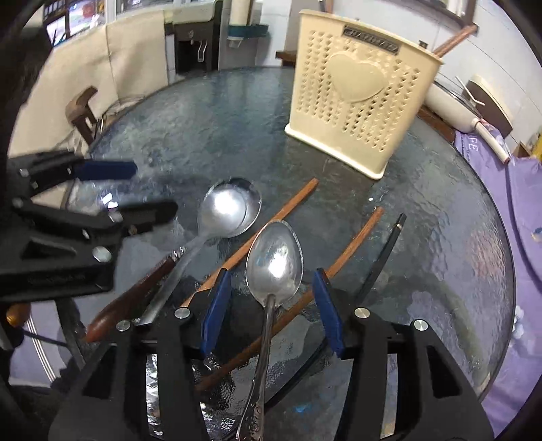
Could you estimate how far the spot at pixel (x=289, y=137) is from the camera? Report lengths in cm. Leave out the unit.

24.4

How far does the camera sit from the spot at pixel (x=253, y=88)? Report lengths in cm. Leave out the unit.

34.2

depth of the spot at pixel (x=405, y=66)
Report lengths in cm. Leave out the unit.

11.3

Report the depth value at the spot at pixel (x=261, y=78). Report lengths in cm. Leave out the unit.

38.9

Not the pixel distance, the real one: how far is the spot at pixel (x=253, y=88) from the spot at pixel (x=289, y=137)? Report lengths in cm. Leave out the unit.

18.7

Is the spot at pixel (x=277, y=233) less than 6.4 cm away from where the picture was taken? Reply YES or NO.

NO.

